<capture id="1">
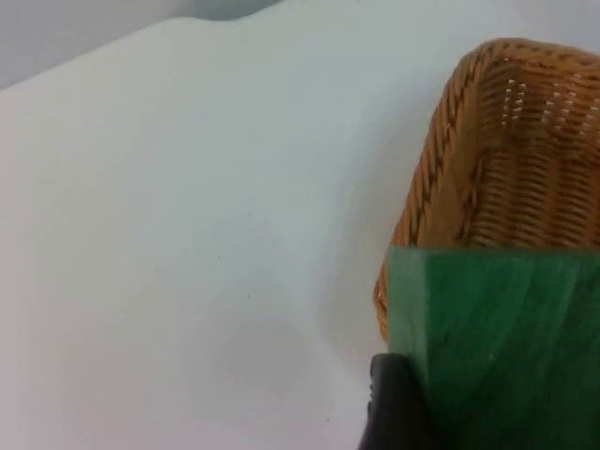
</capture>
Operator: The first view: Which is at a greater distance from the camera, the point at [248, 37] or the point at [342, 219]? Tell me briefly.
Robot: I'd go with the point at [248, 37].
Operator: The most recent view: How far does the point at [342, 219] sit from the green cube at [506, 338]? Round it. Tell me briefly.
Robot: My estimate is 26 centimetres.
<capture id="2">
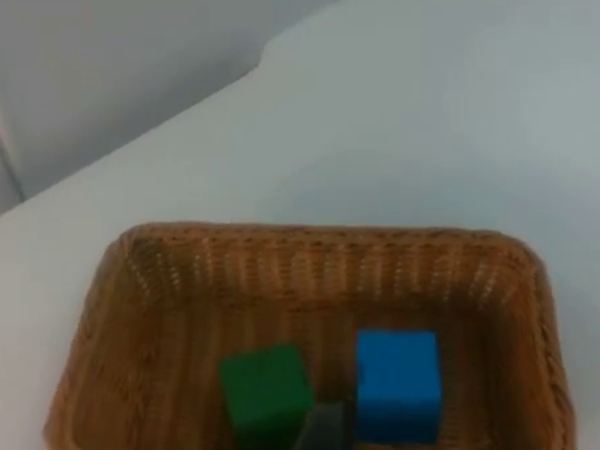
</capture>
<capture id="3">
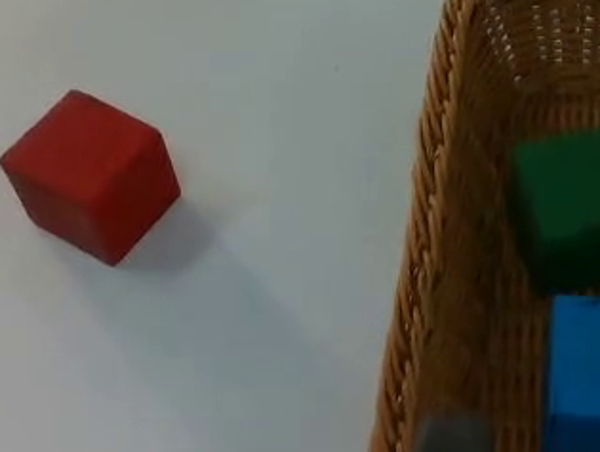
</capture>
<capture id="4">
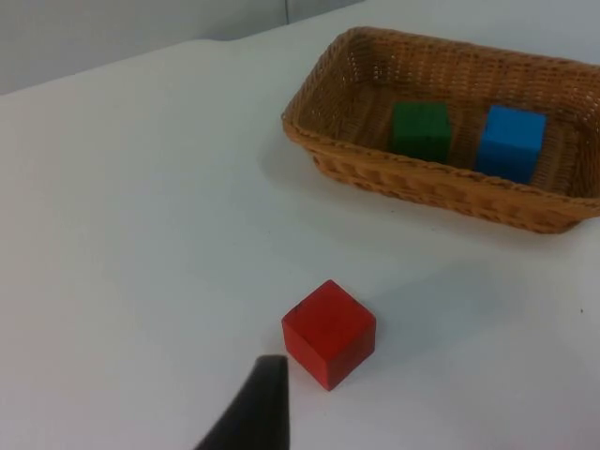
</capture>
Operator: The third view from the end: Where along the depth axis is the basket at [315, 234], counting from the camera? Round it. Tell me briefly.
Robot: Estimated at 56 centimetres.
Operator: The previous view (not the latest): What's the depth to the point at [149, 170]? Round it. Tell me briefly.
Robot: It's 52 centimetres away.
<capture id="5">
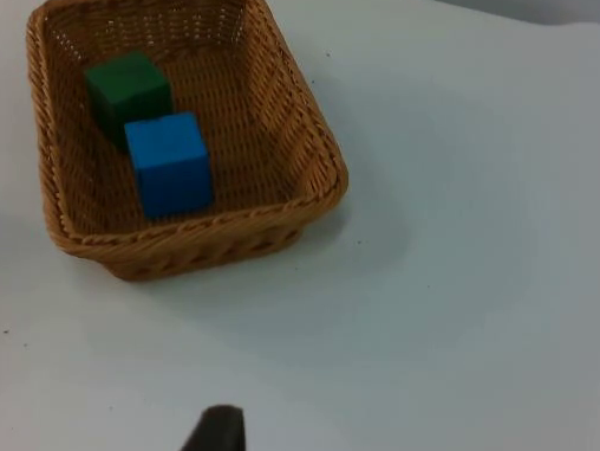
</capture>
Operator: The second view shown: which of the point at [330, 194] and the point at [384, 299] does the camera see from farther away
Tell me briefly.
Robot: The point at [330, 194] is further.
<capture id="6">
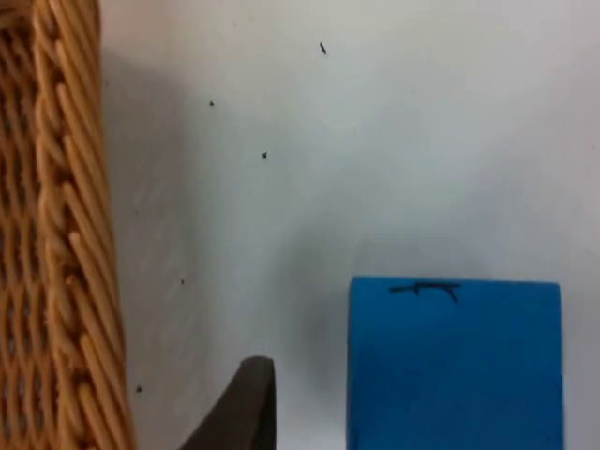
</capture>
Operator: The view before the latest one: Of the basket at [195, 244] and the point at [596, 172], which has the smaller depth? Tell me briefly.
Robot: It looks like the basket at [195, 244] is nearer.
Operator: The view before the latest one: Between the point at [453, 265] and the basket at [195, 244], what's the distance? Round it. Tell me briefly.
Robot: 18 centimetres
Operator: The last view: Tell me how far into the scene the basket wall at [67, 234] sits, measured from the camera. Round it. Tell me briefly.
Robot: Approximately 13 centimetres.
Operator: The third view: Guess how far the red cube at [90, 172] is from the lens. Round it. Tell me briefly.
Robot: The camera is 51 centimetres from the red cube at [90, 172].
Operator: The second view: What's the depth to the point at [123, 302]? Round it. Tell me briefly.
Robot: Its depth is about 54 centimetres.
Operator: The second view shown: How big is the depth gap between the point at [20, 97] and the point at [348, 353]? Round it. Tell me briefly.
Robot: The gap is 12 centimetres.
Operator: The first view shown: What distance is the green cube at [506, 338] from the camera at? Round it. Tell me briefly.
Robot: Approximately 9 centimetres.
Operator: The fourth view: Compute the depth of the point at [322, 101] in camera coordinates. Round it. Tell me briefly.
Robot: Depth: 57 centimetres.
